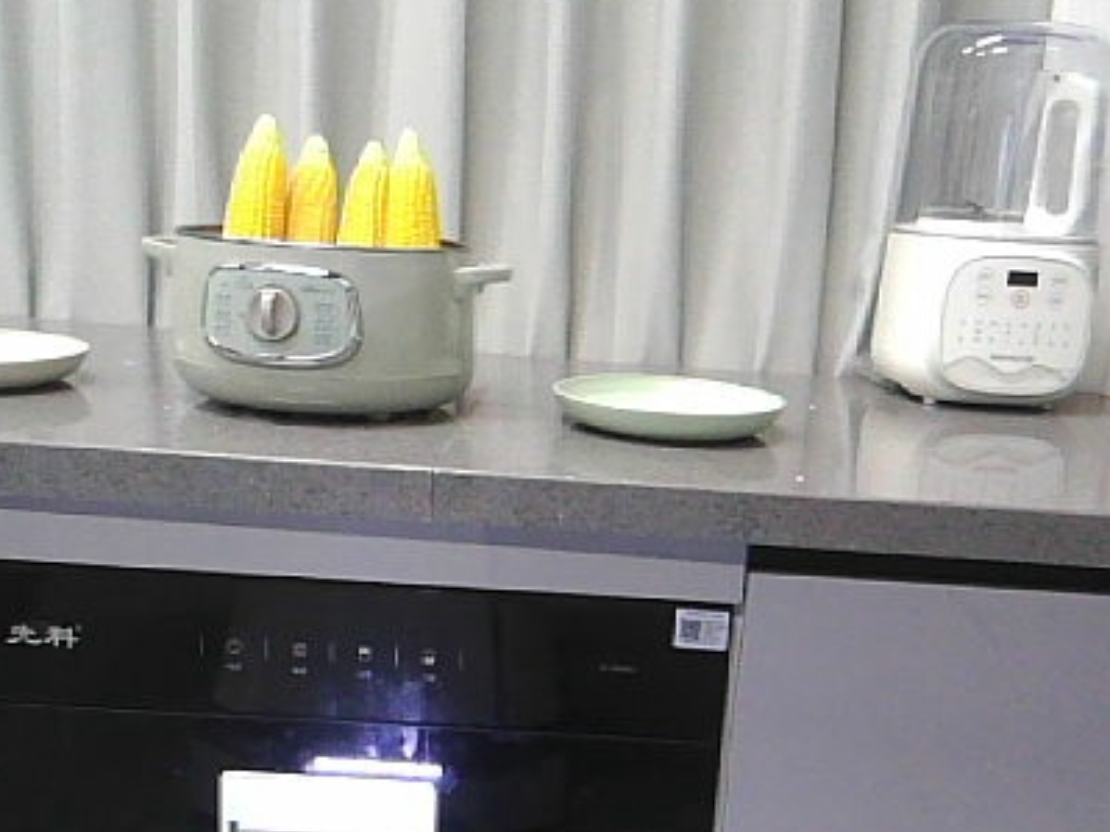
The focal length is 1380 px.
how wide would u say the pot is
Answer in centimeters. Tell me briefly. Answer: Close to 12.5 centimetres.
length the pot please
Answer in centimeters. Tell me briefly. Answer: It's about 23.6 centimetres long.
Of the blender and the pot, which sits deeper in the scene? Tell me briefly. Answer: I think the blender.
